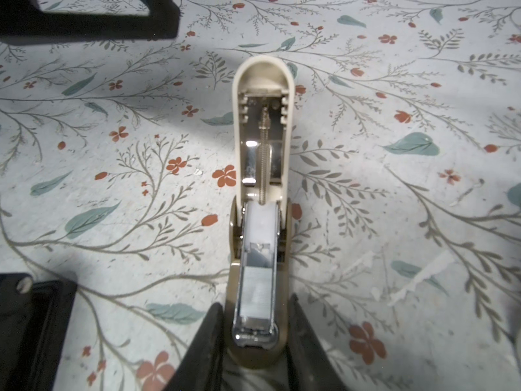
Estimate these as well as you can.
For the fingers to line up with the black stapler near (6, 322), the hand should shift 0.093 meters to the left.
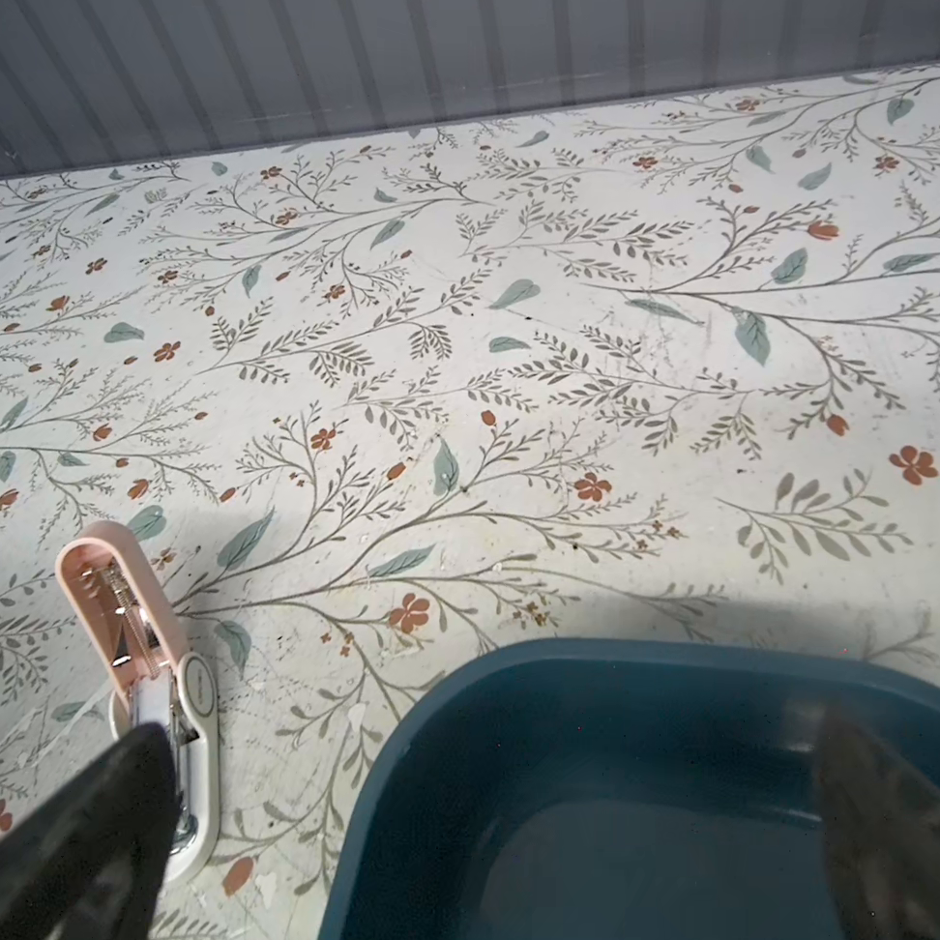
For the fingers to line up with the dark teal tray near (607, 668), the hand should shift 0.031 meters to the right.
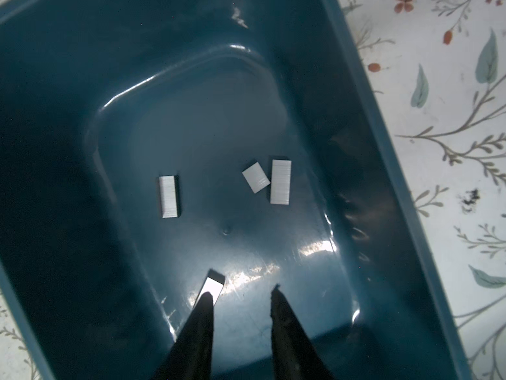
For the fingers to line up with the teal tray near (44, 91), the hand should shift 0.099 meters to the left.
